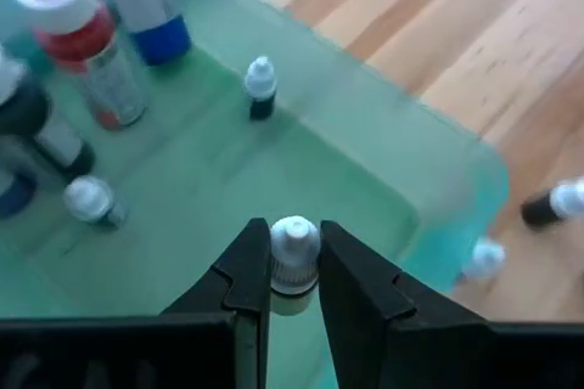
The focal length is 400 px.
**Question:** Hooking the small bottle seen at 578,196 and towing it leftward across the picture would take it which way, away from the centre or toward the centre?
**Answer:** toward the centre

**Question:** If a tool must reach the tiny white-capped bottle seen at 259,77 from the side facing the small bottle seen at 578,196, is that right or left, from the camera's view?
**Answer:** right

**Question:** If you cropped rows off the top of the photo one at a time, which of the small bottle seen at 578,196 or the tiny white-capped bottle seen at 259,77 would disappear first?
**Answer:** the tiny white-capped bottle

